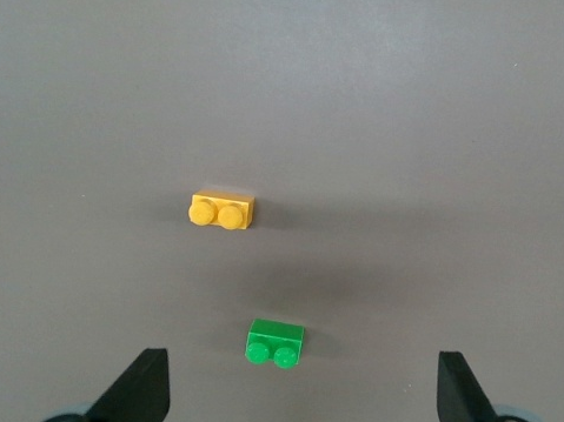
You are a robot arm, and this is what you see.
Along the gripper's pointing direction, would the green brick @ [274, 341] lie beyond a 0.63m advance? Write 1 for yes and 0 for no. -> 0
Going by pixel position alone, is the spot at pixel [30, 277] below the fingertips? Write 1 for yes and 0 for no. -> 0.
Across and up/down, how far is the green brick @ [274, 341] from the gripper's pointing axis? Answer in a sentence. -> To line the gripper up with the green brick @ [274, 341] in its own frame, it should move 2.3in to the left and 5.8in down.
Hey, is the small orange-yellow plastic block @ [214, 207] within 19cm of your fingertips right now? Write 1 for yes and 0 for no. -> 0
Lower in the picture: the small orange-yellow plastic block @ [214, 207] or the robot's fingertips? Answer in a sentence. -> The robot's fingertips are lower in the picture.
